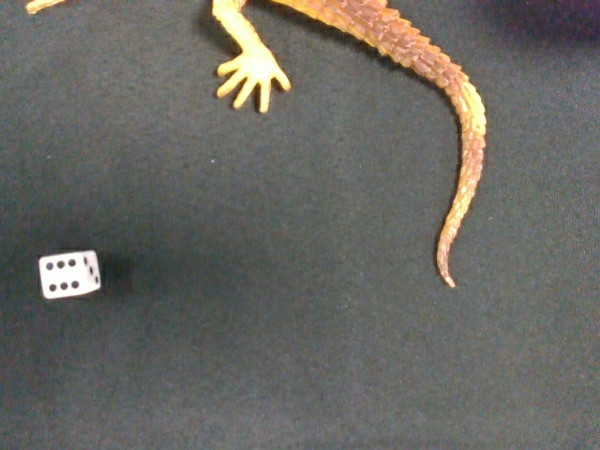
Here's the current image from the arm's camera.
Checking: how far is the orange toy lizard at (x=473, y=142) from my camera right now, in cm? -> 22.4 centimetres.
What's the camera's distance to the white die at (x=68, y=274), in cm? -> 21.5 centimetres.
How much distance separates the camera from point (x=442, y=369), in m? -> 0.229 metres.
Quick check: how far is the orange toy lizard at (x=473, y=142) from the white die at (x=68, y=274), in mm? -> 163 millimetres.
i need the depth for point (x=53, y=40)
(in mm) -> 230 millimetres.
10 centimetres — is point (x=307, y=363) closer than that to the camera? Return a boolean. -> False
